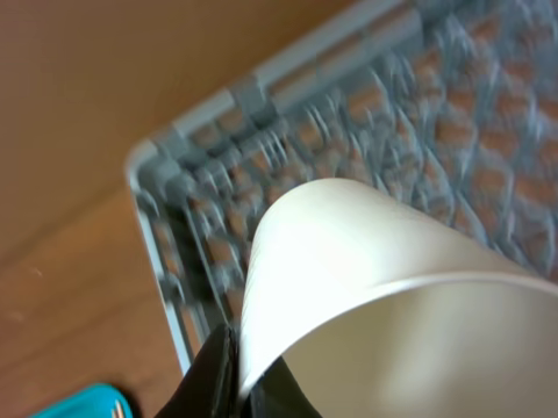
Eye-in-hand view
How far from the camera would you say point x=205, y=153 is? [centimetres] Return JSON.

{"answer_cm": 41.7}

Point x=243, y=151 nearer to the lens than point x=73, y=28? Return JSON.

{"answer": false}

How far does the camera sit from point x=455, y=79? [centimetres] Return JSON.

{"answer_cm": 38.9}

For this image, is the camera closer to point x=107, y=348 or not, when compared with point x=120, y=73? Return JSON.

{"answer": false}

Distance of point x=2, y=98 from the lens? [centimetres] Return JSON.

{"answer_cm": 31.7}

